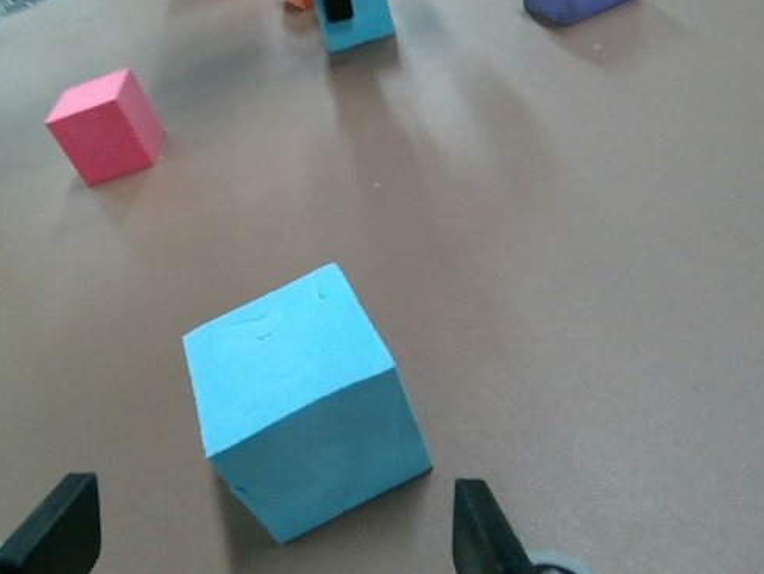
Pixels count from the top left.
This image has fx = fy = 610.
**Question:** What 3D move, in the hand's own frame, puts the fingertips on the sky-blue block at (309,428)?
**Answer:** right 0.7 centimetres, up 0.9 centimetres, forward 2.2 centimetres

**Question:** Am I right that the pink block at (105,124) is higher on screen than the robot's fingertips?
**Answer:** yes

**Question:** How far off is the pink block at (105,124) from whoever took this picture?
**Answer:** 45.0 centimetres

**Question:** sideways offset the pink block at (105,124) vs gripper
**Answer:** left 14.9 centimetres

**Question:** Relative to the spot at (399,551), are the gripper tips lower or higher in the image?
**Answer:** higher

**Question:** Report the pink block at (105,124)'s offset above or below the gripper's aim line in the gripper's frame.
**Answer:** up 13.5 centimetres

